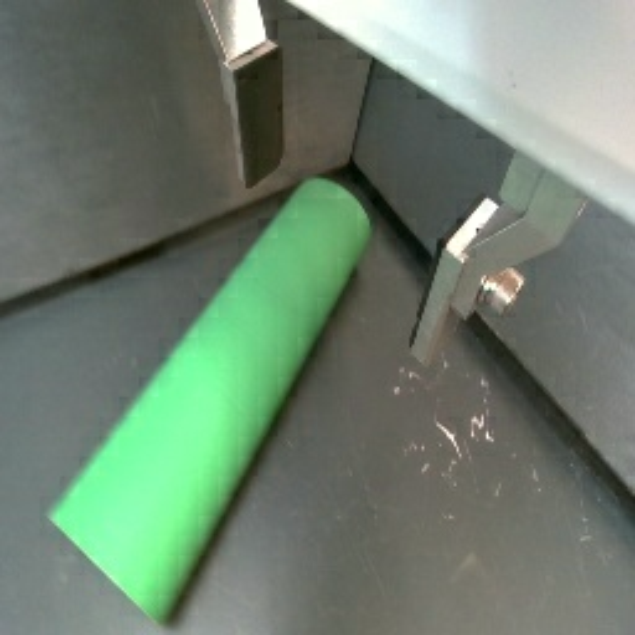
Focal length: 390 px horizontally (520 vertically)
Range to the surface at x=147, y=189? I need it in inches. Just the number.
7.5
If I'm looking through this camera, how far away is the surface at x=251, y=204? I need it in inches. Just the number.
8.5
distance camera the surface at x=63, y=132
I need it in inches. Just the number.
6.9
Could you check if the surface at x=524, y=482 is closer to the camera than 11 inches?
yep
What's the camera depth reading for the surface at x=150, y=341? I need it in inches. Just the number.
6.8
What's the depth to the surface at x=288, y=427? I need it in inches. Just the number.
6.2
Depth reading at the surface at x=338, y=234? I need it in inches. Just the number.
7.1
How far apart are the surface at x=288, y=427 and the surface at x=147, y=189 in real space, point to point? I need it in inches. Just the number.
4.5
